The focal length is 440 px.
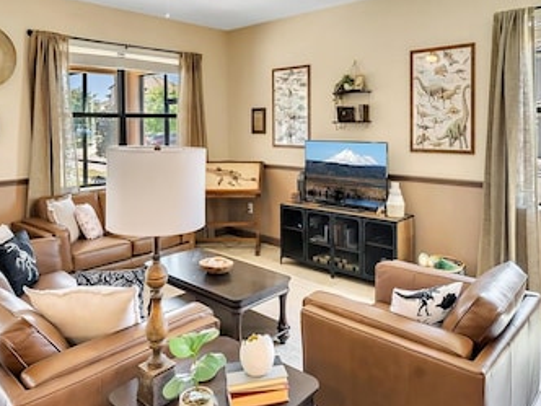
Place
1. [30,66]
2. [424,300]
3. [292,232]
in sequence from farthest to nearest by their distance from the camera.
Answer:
[292,232] → [30,66] → [424,300]

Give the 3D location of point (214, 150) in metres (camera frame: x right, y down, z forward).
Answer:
(-0.77, -0.75, 5.91)

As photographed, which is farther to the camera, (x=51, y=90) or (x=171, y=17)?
(x=171, y=17)

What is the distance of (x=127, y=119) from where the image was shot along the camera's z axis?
16.6 ft

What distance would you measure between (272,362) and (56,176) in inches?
136

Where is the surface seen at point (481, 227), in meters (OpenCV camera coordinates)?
(1.76, 0.17, 3.71)

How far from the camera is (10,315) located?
1.72 meters

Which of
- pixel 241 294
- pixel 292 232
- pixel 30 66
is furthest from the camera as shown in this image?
pixel 292 232

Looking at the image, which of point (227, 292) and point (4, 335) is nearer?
point (4, 335)

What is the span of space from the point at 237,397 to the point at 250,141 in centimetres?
440

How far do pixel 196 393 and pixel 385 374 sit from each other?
80cm

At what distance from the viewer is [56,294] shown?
1944 millimetres

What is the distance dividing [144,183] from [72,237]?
290cm

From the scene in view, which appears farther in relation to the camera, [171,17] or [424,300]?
[171,17]

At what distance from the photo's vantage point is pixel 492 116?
136 inches

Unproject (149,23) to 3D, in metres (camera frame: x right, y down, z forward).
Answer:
(-1.44, -2.14, 4.89)

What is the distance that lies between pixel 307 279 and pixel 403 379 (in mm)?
2624

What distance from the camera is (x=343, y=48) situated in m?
4.51

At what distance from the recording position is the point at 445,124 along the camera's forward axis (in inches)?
154

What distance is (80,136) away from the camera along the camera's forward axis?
15.4 feet

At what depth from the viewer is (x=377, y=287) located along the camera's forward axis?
2775 millimetres

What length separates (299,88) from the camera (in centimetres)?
498

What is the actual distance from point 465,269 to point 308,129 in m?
2.16
